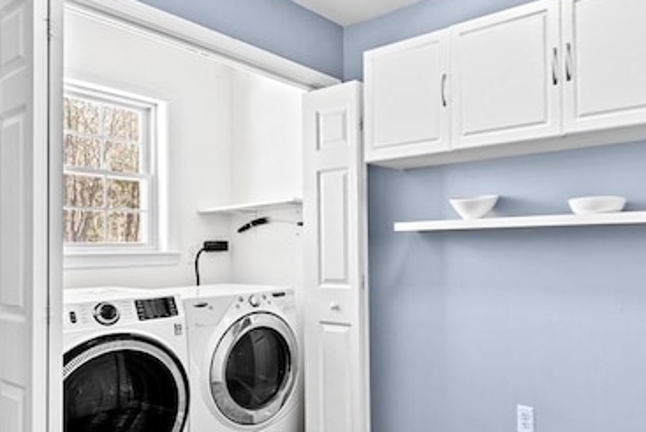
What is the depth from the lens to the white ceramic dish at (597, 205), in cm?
209.4
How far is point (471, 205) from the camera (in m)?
2.424
